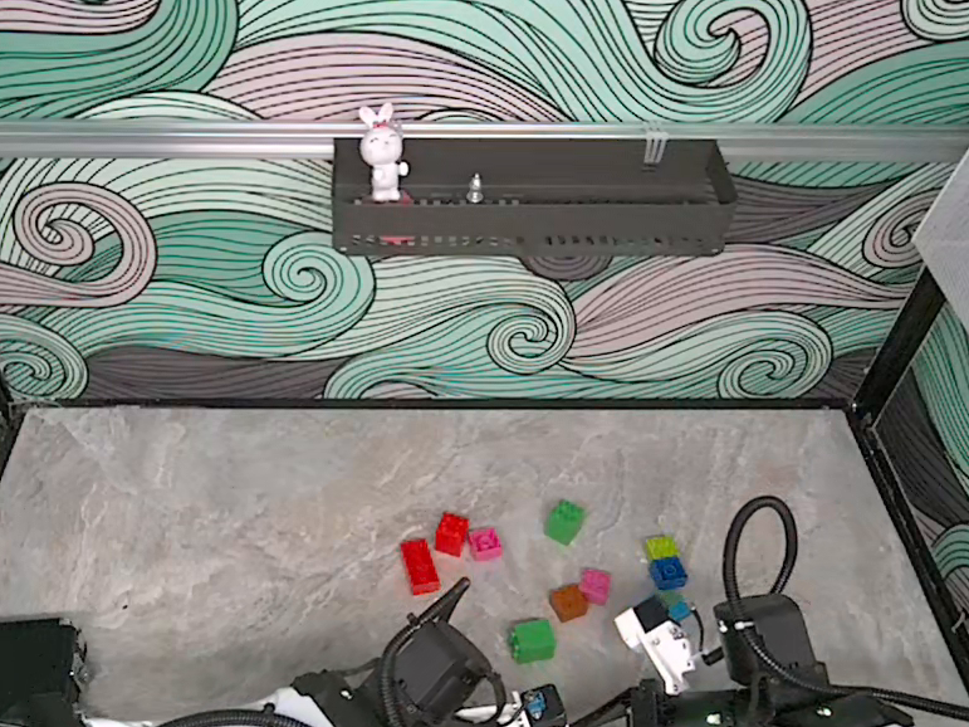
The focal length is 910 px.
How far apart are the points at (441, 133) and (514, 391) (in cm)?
40.3
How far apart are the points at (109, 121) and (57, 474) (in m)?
0.436
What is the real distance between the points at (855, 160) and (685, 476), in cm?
40.6
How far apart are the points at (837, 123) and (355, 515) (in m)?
0.686
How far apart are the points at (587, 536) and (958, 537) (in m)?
0.441
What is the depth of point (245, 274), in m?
1.126
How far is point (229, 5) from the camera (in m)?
0.883
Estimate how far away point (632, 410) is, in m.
1.256
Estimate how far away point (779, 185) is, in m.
1.029
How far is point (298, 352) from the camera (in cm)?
121.3
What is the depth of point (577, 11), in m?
0.888
